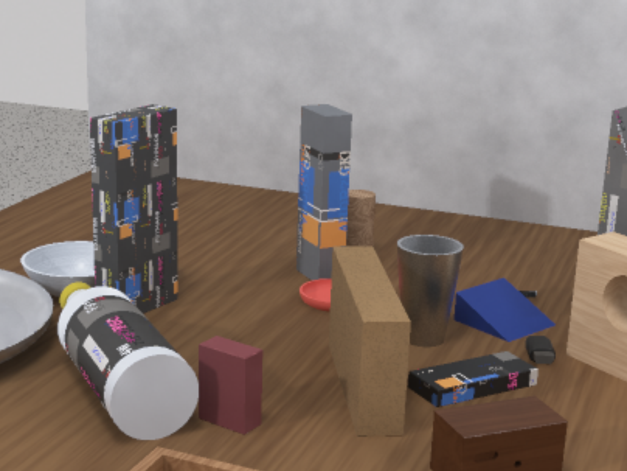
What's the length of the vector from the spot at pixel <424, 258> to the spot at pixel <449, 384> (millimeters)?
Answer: Around 120 mm.
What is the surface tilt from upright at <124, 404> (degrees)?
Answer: Around 0 degrees.
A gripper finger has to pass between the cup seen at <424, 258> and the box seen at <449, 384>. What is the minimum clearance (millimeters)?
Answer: Around 58 mm.
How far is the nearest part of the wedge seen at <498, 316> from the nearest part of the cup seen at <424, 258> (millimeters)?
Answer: Around 34 mm.
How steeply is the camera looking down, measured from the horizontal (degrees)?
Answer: Around 18 degrees.
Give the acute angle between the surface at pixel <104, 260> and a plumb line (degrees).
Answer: Around 0 degrees.
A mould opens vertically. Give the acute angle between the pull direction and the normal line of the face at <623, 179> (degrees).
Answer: Around 90 degrees.
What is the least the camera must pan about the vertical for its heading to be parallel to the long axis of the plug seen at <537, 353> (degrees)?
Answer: Around 1 degree.
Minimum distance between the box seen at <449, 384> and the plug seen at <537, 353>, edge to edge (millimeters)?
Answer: Around 23 mm.
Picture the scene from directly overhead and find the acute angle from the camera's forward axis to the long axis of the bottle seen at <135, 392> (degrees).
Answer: Around 26 degrees.
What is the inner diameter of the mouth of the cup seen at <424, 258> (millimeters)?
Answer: Around 50 mm.
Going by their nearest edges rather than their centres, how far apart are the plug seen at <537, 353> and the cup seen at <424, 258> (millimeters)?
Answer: Around 67 mm.
